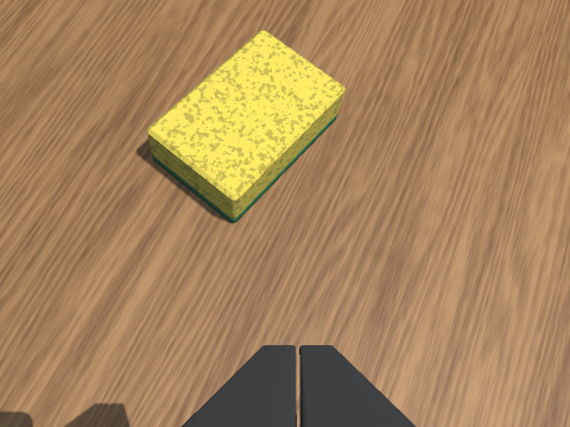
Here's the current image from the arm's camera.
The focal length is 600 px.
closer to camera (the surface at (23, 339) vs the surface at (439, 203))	surface at (23, 339)
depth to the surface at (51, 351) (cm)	28.7
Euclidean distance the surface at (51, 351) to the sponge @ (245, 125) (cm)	14.7
